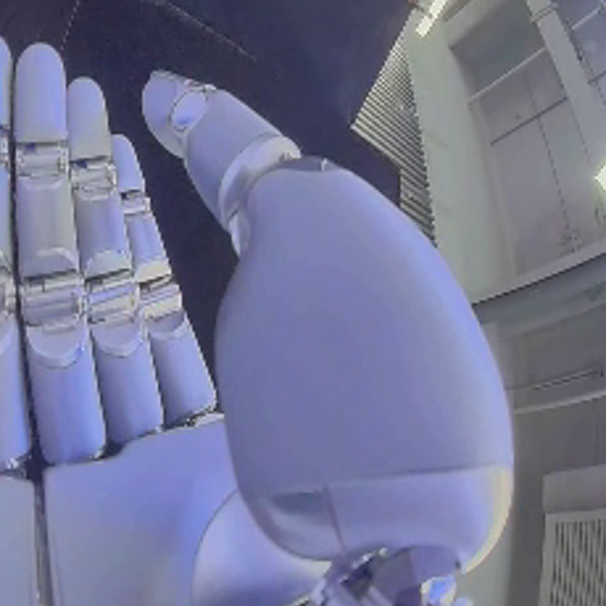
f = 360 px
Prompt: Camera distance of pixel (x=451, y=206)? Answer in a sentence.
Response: From the lens, pixel (x=451, y=206) is about 193 cm away.

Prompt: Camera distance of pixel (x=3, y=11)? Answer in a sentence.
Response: From the lens, pixel (x=3, y=11) is about 47 cm away.

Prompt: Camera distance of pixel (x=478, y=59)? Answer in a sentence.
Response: From the lens, pixel (x=478, y=59) is about 265 cm away.

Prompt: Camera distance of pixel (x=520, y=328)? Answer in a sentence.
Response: From the lens, pixel (x=520, y=328) is about 186 cm away.

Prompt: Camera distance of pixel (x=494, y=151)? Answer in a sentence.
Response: From the lens, pixel (x=494, y=151) is about 267 cm away.

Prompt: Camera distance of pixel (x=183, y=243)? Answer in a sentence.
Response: From the lens, pixel (x=183, y=243) is about 73 cm away.

